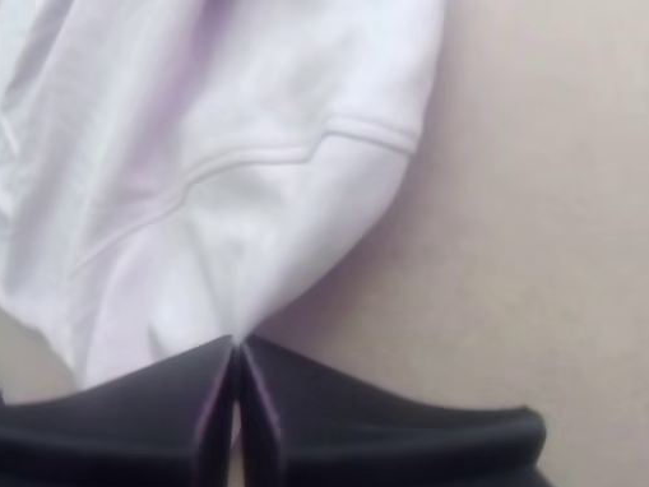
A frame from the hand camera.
> Does the spot at pixel (329, 260) fall at a range of less than 20 cm from the camera? Answer in JSON.
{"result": true}
> Please tell me whether the spot at pixel (531, 291) or the spot at pixel (301, 351) is farther from the camera. Answer in JSON.
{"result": "spot at pixel (301, 351)"}
> distance camera the spot at pixel (297, 227)
Measure in centimeters. Answer in JSON.
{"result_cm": 10.9}
> What's the straight distance from the spot at pixel (301, 351) over to the spot at pixel (436, 102) (centimeters)? Answer in JSON.
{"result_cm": 7.7}
